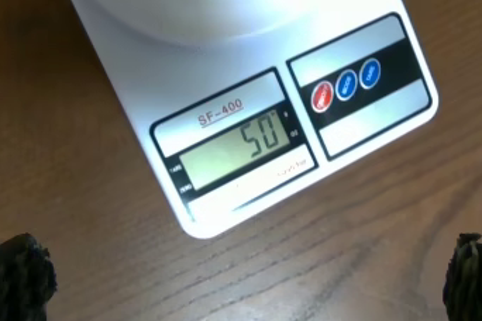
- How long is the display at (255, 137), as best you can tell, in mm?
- 51 mm or so.
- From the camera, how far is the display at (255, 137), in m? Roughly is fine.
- Roughly 0.23 m from the viewpoint.
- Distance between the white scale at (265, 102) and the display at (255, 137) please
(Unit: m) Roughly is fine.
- Around 0.02 m, point to point.
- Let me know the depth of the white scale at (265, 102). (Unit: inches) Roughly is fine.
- Somewhere near 9 in.
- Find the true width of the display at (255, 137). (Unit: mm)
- roughly 19 mm
